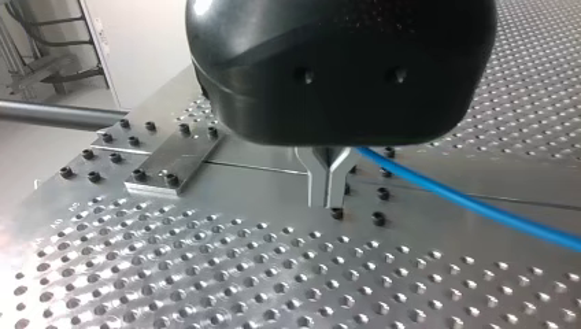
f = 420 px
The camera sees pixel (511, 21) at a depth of 0.658 metres.
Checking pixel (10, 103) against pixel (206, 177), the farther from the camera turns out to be pixel (10, 103).
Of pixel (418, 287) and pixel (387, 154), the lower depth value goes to pixel (418, 287).
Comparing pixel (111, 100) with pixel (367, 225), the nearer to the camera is pixel (367, 225).
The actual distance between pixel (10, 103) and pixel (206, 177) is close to 0.374 metres.
